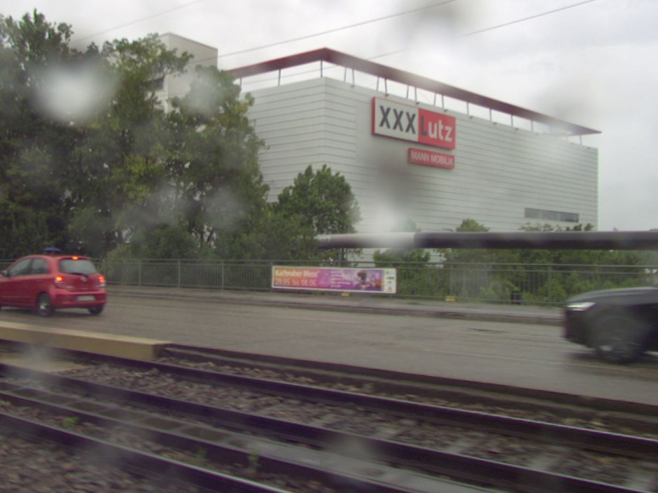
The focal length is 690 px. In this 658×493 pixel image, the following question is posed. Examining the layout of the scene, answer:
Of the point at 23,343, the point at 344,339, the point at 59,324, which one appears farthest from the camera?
the point at 59,324

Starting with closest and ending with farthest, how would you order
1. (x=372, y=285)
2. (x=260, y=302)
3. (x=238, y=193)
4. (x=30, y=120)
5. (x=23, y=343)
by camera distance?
(x=23, y=343) → (x=260, y=302) → (x=372, y=285) → (x=238, y=193) → (x=30, y=120)

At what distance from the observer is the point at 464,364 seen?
10.3 m

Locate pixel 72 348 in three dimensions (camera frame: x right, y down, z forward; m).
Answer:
(-4.23, 1.65, 10.86)

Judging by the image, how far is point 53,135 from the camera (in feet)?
134

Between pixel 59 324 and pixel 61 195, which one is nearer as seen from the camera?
pixel 59 324

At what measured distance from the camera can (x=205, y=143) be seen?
34.7 meters

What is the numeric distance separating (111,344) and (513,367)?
5.87 meters

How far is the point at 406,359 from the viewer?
34.1ft

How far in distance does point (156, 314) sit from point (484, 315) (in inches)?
322

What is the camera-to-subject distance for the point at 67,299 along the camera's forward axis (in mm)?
14930

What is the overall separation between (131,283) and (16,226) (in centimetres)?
2278

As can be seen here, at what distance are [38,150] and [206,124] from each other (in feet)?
32.9

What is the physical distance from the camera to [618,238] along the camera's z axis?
120ft

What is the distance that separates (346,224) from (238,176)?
1515 centimetres

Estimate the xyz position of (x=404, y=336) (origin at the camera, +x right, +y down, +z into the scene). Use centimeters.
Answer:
(139, 168, 1373)

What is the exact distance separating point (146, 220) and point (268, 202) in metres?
7.54

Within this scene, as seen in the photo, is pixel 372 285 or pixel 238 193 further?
pixel 238 193

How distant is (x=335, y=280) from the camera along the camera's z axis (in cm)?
2450

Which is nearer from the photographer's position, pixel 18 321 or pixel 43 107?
pixel 18 321

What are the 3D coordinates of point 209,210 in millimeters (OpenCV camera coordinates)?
(-6006, -1778, 34133)

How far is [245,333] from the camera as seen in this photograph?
1299cm

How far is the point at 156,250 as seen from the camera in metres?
31.0
